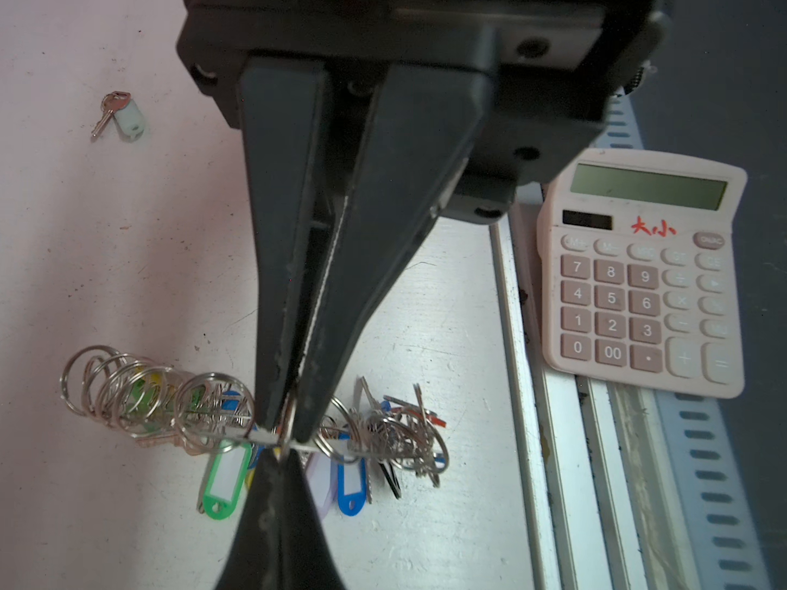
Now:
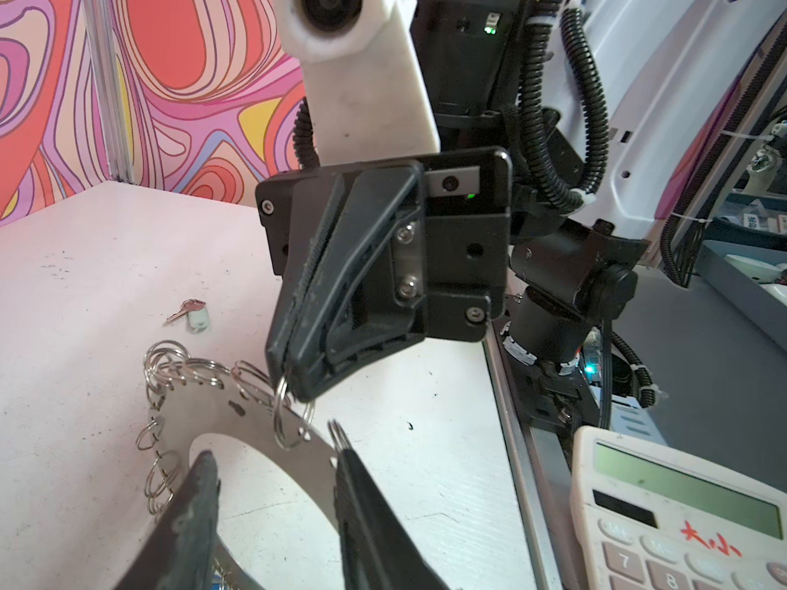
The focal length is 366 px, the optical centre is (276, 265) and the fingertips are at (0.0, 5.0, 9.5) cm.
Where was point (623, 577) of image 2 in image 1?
[572, 278]
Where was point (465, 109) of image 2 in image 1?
out of view
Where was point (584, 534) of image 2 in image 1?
[546, 251]
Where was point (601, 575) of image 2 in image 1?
[554, 282]
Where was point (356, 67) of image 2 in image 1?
out of view
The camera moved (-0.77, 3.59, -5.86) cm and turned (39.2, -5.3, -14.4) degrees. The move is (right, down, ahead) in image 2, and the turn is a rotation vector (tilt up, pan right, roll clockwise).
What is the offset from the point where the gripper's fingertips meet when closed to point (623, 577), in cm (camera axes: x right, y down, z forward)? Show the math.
Match in image 1: (572, 278)
Lens distortion: small, but non-square pixels can throw off triangulation
Depth ≈ 21.3 cm
Right of the camera ≈ 20.3 cm
Down from the camera ≈ 17.1 cm
Offset = (right, down, depth) − fingertips = (20.3, 17.1, 21.3) − (0.0, 5.0, 9.5) = (20.3, 12.1, 11.8) cm
Is that point where the fingertips would close? no
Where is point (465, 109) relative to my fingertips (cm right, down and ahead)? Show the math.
Match in image 1: out of view, so can't triangulate
Depth ≈ 19.8 cm
Right of the camera ≈ 10.3 cm
Down from the camera ≈ -7.9 cm
Offset = (right, down, depth) − fingertips = (10.3, -7.9, 19.8) − (0.0, 5.0, 9.5) = (10.3, -12.9, 10.3) cm
Is that point where the fingertips would close? no
